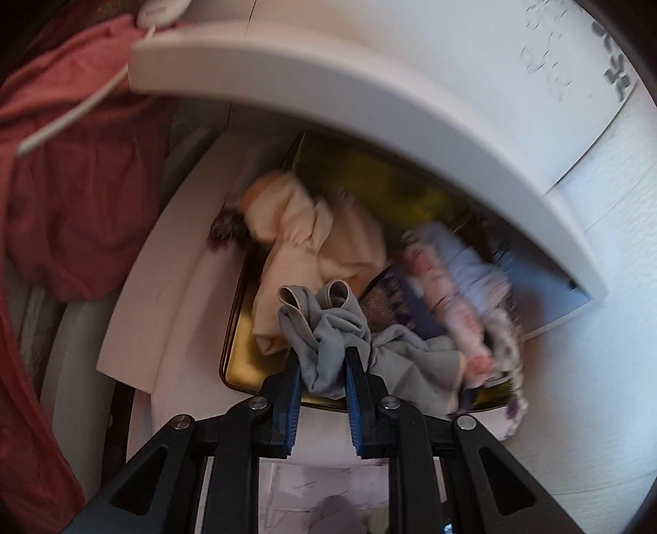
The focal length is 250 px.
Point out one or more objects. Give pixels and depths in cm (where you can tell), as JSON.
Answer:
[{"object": "cream garment", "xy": [304, 255], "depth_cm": 17.2}, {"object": "red garment", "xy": [62, 206]}, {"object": "bunched grey-blue cloth", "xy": [329, 325], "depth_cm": 11.9}, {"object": "gold tin", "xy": [242, 370]}, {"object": "white shelf board", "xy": [370, 82], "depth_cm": 8.7}]

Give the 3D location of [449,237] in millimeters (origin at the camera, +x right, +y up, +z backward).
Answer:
(150, 57, -277)

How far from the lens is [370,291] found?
0.17 metres

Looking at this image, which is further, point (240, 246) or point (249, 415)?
point (240, 246)

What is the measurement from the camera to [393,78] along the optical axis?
0.290ft

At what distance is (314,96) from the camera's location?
0.10 m

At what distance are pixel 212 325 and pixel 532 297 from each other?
44.0 cm

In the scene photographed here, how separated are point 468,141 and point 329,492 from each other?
1.220 feet

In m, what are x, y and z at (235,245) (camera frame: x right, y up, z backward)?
(-0.079, 0.034, -0.212)

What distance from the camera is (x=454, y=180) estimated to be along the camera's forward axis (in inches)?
4.92

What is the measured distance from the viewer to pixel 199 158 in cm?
29.1

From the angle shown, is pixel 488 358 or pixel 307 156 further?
pixel 307 156

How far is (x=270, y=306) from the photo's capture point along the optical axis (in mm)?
149

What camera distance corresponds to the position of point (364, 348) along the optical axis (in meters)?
0.12

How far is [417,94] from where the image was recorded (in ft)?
0.29

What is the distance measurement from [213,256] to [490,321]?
0.26 meters

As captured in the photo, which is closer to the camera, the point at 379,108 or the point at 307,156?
the point at 379,108

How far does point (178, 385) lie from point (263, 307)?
95 mm
